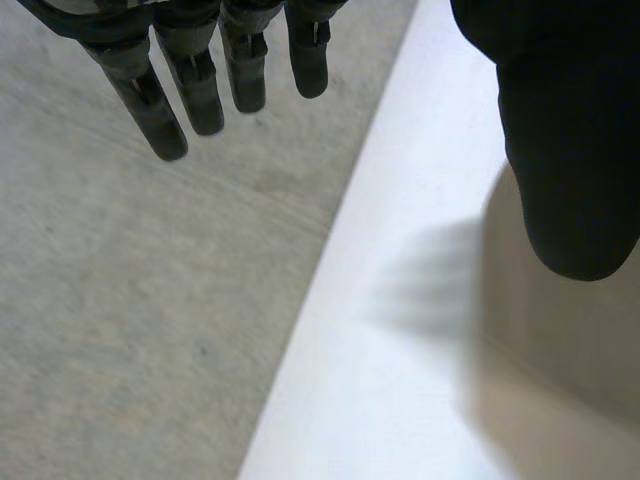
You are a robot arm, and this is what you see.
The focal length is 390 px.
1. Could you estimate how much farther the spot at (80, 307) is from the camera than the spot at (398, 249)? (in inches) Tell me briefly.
Around 4.4 inches, I think.
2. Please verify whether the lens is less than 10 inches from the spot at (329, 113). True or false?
false
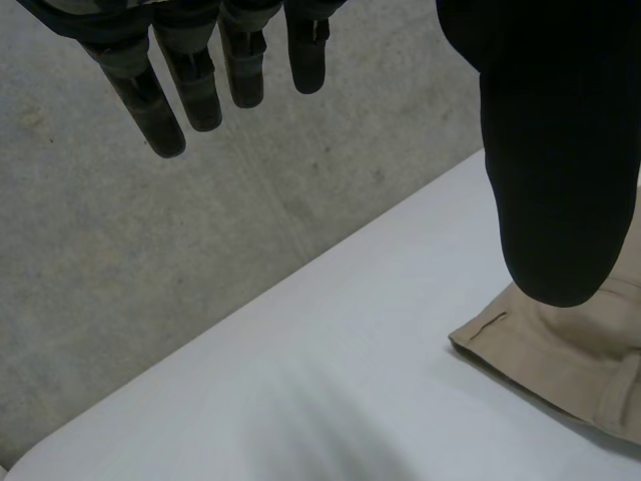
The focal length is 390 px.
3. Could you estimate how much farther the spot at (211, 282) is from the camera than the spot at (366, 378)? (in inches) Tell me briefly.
Around 11.0 inches, I think.
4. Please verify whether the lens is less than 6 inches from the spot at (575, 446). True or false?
false
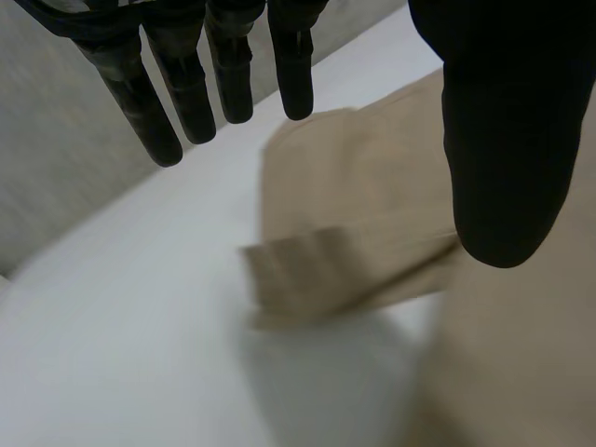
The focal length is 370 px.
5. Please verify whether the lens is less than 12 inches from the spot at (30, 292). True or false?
false
